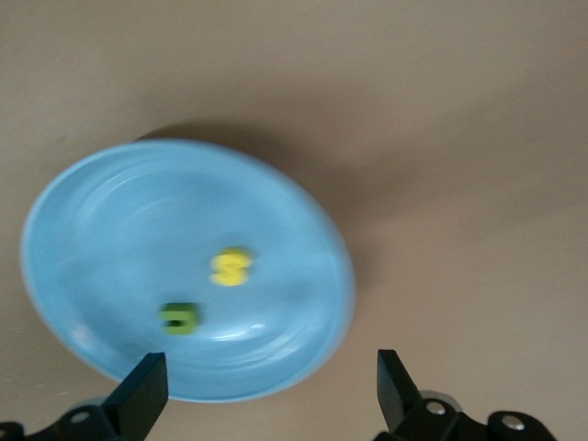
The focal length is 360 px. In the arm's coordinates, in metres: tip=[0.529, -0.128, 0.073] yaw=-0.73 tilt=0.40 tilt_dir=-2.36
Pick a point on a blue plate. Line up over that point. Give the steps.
Blue plate: at (176, 247)
Going straight down, the gripper lands at: (283, 265)
Gap right in the image: about -0.069 m
Gap up in the image: about 0.012 m
Image right, in the arm's axes = (cos(yaw), sin(yaw)) = (cos(-0.73), sin(-0.73)) = (0.745, -0.667)
Image up, in the arm's axes = (-sin(yaw), cos(yaw)) = (0.667, 0.745)
Move = gap right * image right + gap up * image up = -0.069 * (0.745, -0.667) + 0.012 * (0.667, 0.745) = (-0.043, 0.055) m
Target = tip + move = (0.529, -0.128) + (-0.043, 0.055) = (0.486, -0.073) m
Length of the move = sqrt((-0.043)^2 + 0.055^2) = 0.070 m
Lined up to begin with (within 0.02 m)? 0.070 >= 0.02, so no
